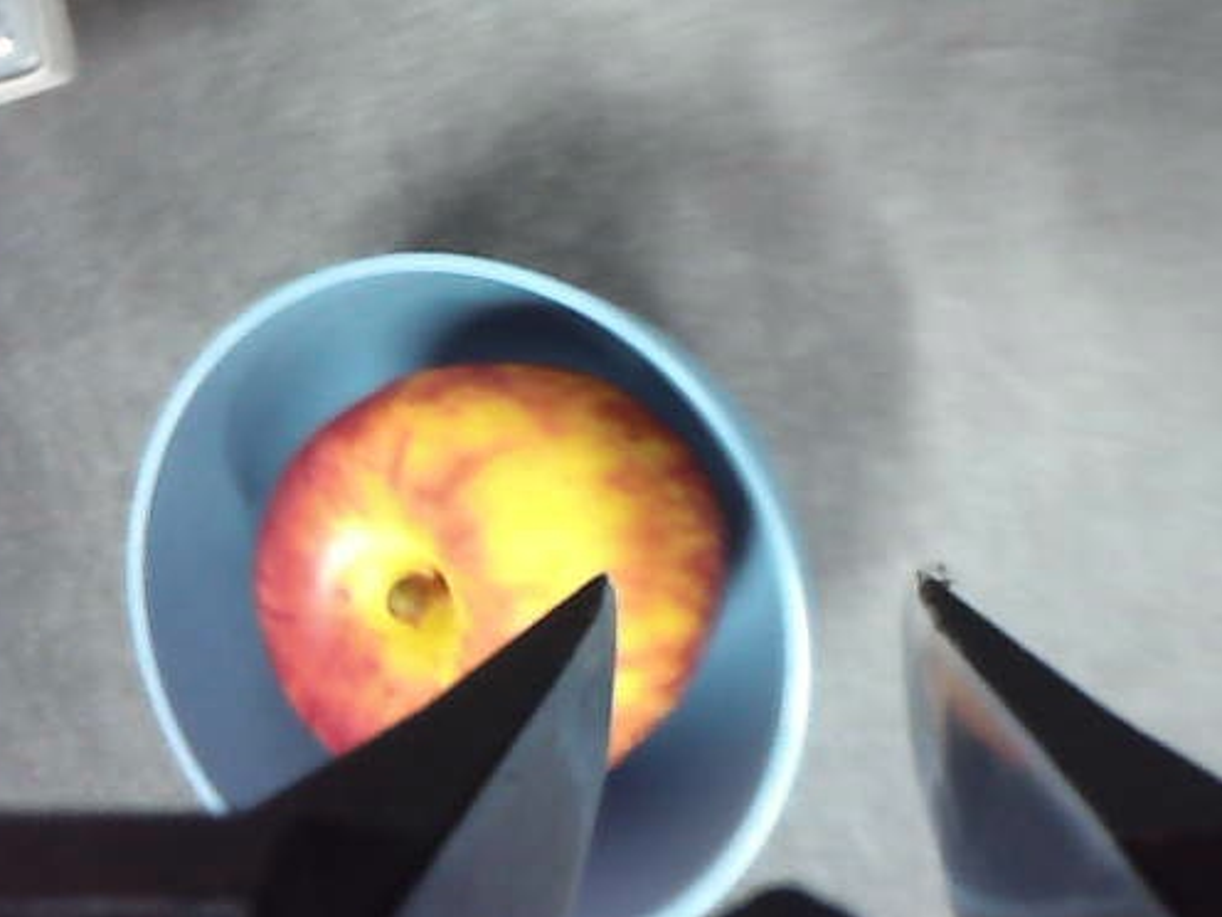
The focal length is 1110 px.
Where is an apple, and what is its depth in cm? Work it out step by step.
Location: (476, 541)
Edge pixels: (257, 552), (723, 568)
Size in the image = √((723 − 257)² + (568 − 552)²) = 466 px
Actual size ≈ 7.7 cm
Distance = focal length × actual size / size in the image = 1110 × 7.7 / 466 = 18.3 cm
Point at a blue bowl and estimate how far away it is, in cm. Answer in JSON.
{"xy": [208, 417], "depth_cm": 19.1}
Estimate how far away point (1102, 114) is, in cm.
20.0
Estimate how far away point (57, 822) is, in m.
0.06
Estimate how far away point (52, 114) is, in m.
0.25
